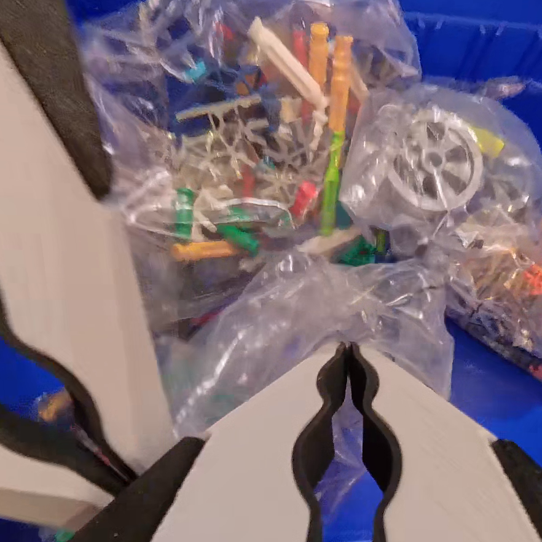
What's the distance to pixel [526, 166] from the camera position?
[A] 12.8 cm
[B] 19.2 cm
B

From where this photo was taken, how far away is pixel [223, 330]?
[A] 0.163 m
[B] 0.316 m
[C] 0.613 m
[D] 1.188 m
A

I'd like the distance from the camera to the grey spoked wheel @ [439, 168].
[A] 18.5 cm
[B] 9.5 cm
A

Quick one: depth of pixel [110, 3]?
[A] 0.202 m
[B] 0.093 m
A

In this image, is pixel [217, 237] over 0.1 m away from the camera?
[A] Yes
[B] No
A

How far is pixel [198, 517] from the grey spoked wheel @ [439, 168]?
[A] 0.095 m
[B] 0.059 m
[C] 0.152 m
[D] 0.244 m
C

